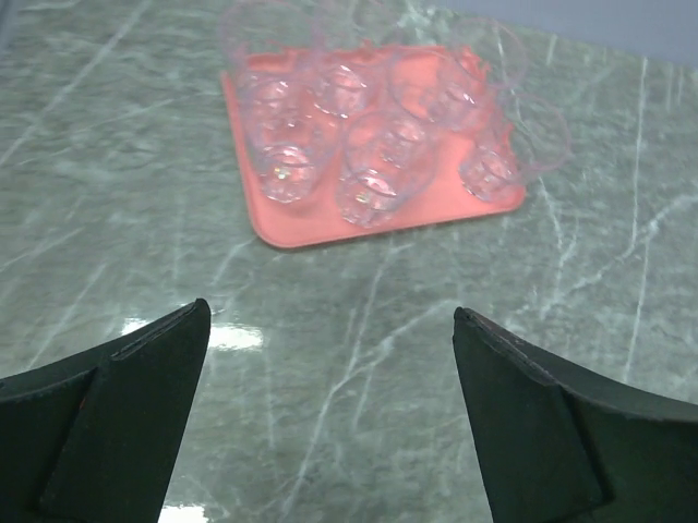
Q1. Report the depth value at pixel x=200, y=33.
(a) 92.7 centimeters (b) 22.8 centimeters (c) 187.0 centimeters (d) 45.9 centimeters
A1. d

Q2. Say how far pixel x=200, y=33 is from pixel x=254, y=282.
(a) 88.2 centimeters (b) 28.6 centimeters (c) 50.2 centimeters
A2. b

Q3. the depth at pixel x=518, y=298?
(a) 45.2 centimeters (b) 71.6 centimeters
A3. a

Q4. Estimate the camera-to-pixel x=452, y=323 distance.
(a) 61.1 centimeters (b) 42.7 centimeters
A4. b

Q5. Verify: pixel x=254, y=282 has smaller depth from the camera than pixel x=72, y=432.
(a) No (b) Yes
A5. a

